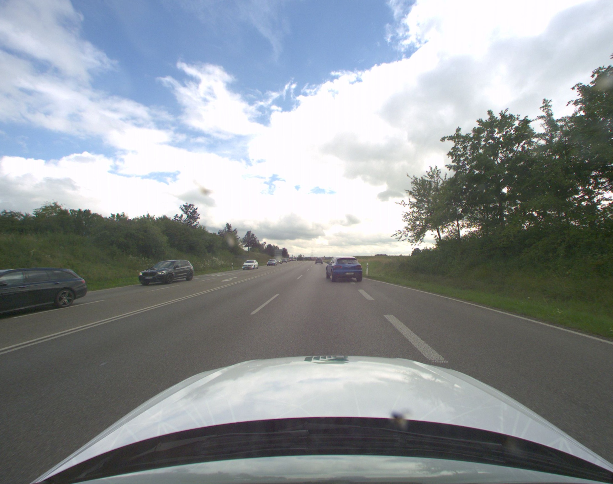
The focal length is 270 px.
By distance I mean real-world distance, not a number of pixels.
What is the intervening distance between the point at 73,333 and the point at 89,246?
23.1m

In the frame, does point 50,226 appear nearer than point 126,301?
No

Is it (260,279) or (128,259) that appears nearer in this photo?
(260,279)

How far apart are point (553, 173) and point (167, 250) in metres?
36.7

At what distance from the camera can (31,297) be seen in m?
9.11

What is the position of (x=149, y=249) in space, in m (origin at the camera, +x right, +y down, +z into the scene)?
(-17.06, 0.92, 30.57)

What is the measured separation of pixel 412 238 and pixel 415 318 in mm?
19393

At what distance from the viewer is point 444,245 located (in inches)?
793

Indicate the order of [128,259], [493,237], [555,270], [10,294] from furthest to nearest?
[128,259], [493,237], [555,270], [10,294]

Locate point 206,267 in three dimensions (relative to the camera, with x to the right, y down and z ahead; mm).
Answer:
(-14051, 3637, 38837)

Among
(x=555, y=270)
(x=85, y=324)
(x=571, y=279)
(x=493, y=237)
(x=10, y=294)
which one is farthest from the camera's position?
(x=493, y=237)

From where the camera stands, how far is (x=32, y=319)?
8.10 meters

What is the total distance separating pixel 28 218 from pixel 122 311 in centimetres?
2483

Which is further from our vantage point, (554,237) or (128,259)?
(128,259)

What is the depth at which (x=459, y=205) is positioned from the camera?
17.3 metres

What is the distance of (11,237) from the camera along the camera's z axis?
20073 mm

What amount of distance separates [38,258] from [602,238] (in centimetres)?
3124

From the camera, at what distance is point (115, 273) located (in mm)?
22643

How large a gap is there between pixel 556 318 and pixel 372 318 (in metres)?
4.32

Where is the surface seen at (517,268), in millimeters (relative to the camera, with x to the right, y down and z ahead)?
(10081, 1275, 12111)

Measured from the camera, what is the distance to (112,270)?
2299cm

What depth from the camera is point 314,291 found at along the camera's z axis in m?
11.7

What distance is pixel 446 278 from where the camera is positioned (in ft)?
51.2
